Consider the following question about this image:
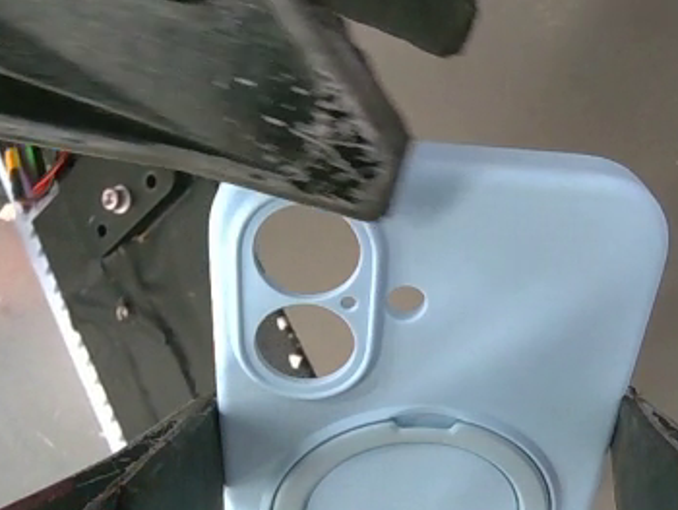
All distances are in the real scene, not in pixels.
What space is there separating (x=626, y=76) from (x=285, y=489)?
0.181 meters

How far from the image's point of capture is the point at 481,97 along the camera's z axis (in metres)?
0.278

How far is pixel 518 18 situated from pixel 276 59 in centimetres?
19.5

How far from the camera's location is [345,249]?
1.023 ft

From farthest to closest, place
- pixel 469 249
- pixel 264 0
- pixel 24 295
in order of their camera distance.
pixel 24 295
pixel 469 249
pixel 264 0

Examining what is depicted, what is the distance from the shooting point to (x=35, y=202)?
0.418 meters

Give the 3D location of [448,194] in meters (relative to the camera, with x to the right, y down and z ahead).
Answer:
(0.017, -0.009, 0.117)

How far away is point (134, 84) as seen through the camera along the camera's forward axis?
104mm

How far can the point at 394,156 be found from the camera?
104 millimetres

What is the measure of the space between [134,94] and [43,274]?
0.335 metres

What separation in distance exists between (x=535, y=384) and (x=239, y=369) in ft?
0.170

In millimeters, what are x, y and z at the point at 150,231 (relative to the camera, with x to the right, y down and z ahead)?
(-87, -10, 373)

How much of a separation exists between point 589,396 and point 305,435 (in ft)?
0.170

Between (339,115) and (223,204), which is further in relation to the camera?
(223,204)

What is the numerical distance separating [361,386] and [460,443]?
0.021 meters

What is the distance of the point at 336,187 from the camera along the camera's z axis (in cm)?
10.6

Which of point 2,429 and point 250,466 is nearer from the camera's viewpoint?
point 250,466

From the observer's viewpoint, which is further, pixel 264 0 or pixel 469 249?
pixel 469 249

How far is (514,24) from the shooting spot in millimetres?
270

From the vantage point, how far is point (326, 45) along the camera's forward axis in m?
0.096

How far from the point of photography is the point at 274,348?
33.1 cm

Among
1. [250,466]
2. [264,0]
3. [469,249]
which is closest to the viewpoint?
[264,0]

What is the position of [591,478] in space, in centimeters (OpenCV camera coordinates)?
(4.9, 4.3, 13.9)
